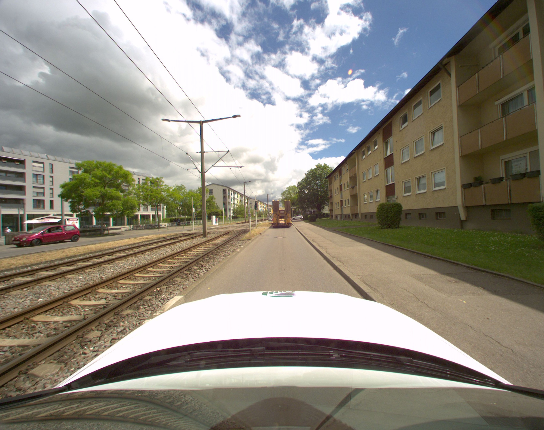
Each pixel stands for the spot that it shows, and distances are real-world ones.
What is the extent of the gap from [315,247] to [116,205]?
21354 mm

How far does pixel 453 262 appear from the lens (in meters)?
5.21

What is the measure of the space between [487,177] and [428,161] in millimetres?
3555

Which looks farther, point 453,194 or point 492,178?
point 453,194

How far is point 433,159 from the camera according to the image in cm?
1363

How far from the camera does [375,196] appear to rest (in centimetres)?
2265

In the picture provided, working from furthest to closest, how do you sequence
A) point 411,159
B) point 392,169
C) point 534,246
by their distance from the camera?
point 392,169 > point 411,159 > point 534,246

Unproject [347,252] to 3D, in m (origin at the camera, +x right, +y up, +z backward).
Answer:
(2.62, -1.40, -7.45)

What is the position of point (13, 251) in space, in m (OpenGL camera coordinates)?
(-16.38, -2.30, -12.73)

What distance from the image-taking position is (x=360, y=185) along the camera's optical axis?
27.2m

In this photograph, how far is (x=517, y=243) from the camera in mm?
6223

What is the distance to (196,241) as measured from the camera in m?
14.6

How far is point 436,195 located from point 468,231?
16.7 feet

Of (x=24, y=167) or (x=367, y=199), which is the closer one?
(x=367, y=199)

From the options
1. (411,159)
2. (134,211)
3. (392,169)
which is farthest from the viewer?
(134,211)

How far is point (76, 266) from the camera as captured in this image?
804 centimetres

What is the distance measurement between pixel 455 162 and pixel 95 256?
761 inches

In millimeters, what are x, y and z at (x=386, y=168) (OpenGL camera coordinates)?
(11000, 4416, -20316)

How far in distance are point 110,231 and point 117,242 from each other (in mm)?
13657

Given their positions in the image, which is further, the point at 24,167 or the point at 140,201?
the point at 24,167

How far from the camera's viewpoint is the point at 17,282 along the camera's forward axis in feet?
19.6

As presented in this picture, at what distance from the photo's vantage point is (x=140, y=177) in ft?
217

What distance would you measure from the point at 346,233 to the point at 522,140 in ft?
29.9
